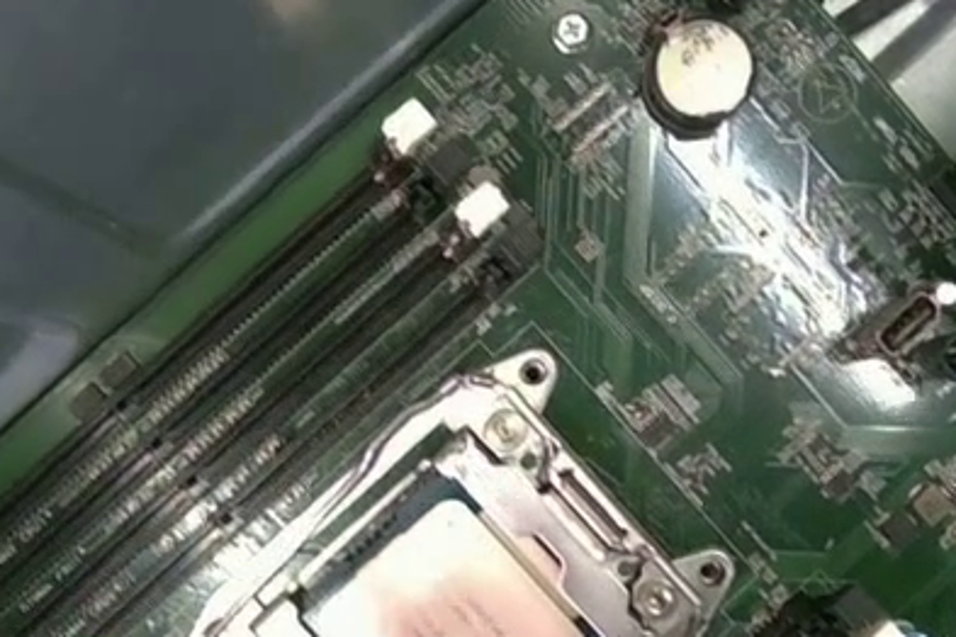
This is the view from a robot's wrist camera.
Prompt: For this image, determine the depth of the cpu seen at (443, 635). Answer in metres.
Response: 0.194 metres

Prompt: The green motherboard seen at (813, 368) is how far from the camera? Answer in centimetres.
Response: 20.4 centimetres

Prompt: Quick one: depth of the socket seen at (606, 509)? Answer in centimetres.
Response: 19.8 centimetres

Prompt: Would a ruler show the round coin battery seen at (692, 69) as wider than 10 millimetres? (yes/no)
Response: yes

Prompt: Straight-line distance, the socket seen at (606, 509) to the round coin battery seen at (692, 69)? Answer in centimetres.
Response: 9.1 centimetres

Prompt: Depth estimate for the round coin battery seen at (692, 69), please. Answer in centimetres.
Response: 19.5 centimetres

